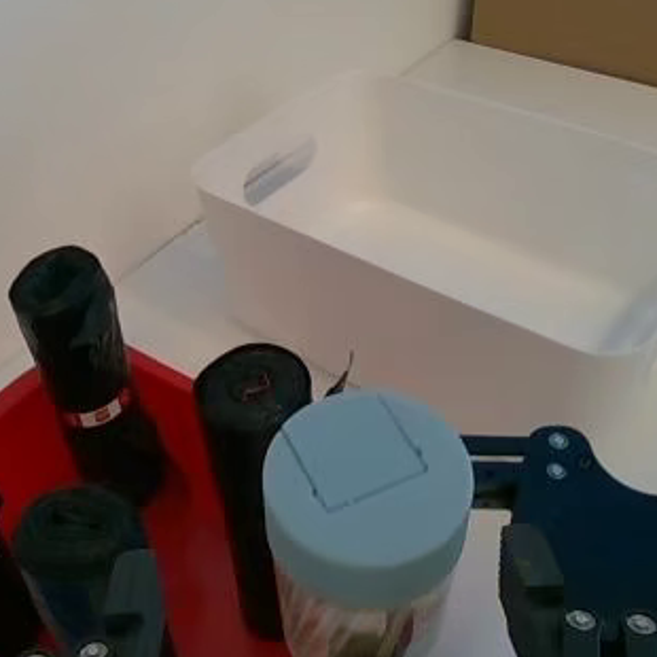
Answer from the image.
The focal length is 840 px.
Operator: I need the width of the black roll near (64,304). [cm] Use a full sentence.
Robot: To grasp the black roll near (64,304), the gripper must open about 4.0 cm.
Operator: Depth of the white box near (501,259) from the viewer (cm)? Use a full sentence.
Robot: The photo places the white box near (501,259) at a depth of 62.4 cm.
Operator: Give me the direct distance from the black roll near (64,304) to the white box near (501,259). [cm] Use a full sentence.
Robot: The 3D distance between the black roll near (64,304) and the white box near (501,259) comes to 36.4 cm.
